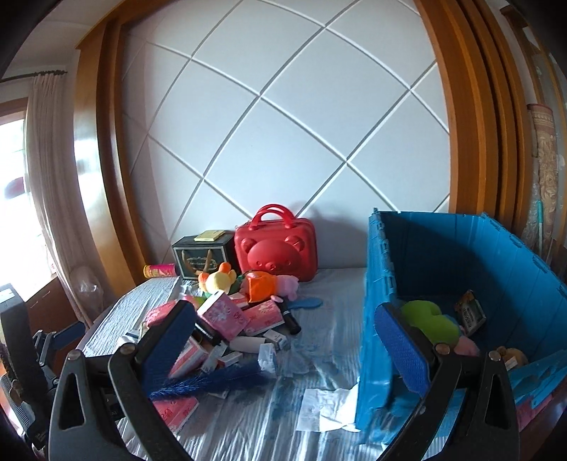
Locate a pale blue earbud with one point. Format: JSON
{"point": null}
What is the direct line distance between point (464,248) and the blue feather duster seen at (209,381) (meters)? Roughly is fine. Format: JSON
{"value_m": 0.82}
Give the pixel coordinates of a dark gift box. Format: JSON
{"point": [201, 260]}
